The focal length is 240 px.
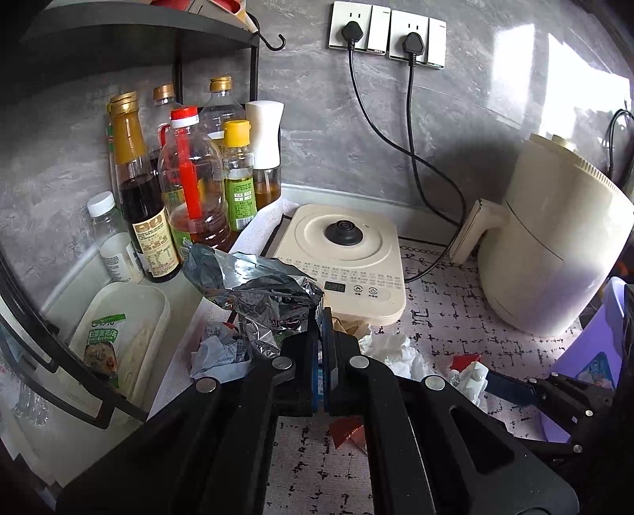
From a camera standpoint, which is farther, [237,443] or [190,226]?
[190,226]

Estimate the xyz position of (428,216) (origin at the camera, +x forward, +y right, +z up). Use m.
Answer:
(0.403, 0.201, 0.068)

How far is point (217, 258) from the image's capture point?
0.11m

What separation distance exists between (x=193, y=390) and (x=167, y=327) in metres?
0.23

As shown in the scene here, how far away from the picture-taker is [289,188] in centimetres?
42.9

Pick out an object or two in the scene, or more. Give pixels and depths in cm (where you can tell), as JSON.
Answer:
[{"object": "black rack", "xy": [150, 23]}, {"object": "lidded plastic box", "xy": [122, 332], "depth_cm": 19.7}, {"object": "crumpled silver foil wrapper", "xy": [253, 285], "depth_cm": 11.4}]

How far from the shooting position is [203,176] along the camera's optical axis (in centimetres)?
23.9

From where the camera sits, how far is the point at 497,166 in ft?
1.07

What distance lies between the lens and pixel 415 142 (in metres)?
0.34

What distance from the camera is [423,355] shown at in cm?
24.2

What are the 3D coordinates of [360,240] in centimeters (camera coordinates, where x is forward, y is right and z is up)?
(35.0, 6.3, 1.9)

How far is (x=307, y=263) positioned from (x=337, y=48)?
0.32m

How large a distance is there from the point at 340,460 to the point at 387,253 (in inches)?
10.47

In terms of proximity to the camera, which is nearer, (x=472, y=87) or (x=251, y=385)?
(x=251, y=385)

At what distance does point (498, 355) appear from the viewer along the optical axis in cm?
23.2

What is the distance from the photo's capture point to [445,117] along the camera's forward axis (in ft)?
1.00

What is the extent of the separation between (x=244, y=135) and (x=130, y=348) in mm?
289

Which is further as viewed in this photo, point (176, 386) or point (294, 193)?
point (294, 193)
